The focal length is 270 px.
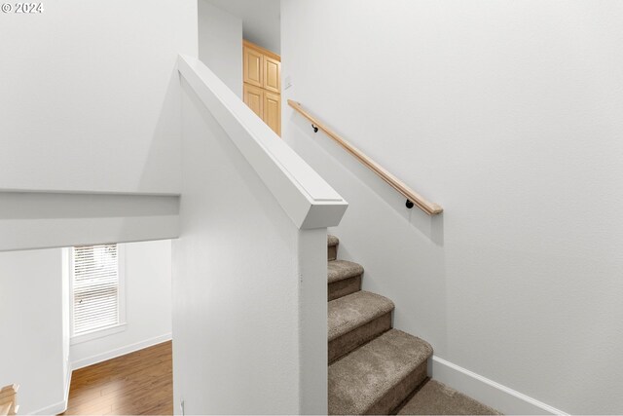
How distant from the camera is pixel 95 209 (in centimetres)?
121

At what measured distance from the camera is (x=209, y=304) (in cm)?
107

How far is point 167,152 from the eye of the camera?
1313 mm

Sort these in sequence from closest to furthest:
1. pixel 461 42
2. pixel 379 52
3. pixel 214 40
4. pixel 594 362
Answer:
pixel 594 362
pixel 461 42
pixel 379 52
pixel 214 40

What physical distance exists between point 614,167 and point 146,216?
6.56 feet

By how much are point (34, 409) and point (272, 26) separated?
535 centimetres

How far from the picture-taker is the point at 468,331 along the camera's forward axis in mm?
1409

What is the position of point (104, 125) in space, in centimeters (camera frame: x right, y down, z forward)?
(-89, -36, 116)

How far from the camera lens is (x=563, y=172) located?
3.75 feet

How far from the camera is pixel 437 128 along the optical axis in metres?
1.54

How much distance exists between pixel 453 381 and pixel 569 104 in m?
1.44

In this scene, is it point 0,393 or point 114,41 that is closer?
point 114,41

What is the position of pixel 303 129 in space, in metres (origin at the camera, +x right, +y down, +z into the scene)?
(-0.07, -0.70, 2.41)

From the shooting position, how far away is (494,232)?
1.33 metres

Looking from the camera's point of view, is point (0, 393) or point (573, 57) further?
point (0, 393)

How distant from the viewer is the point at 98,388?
346 cm

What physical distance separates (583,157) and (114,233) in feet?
6.74

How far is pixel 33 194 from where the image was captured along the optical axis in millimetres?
1092

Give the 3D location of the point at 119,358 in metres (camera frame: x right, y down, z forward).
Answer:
(-2.93, 2.28, 4.11)

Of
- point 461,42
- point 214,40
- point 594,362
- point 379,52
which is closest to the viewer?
point 594,362

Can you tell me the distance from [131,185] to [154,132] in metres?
0.27

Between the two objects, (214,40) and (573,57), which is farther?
(214,40)

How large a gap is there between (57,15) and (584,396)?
261cm
